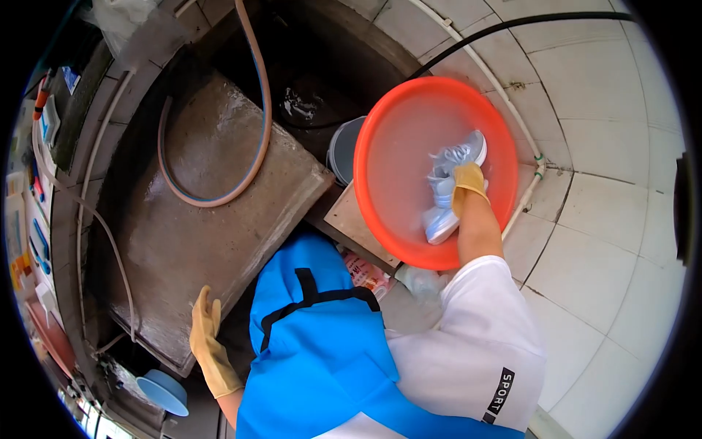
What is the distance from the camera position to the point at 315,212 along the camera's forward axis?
67.6 cm

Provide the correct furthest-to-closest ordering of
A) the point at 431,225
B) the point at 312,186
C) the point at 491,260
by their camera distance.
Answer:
1. the point at 431,225
2. the point at 312,186
3. the point at 491,260

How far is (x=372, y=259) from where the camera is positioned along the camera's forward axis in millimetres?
751

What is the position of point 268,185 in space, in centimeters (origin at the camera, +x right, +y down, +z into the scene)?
(-20.7, -6.4, 54.9)

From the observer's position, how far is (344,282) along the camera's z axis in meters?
0.470

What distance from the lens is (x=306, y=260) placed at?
0.520 m

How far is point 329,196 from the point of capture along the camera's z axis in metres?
0.679

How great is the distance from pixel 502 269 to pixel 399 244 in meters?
0.356

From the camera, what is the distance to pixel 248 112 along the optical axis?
50.6cm

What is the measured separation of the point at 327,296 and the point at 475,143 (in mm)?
598

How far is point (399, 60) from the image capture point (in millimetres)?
619

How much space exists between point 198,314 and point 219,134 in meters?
0.444

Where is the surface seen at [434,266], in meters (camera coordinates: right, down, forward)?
(0.240, 0.157, 0.584)

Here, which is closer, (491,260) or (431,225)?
(491,260)

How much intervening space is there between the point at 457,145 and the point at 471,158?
62 millimetres

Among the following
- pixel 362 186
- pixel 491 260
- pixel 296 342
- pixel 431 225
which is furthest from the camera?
pixel 431 225

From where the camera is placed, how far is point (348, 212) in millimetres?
674

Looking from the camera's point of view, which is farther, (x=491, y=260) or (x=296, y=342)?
(x=491, y=260)

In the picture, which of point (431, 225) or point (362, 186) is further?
point (431, 225)

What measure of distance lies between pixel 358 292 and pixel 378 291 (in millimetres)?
460

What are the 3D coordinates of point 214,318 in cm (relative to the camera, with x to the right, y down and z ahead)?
(-29.4, 23.6, 38.9)

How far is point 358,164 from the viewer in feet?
1.627

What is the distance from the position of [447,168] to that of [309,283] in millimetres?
497
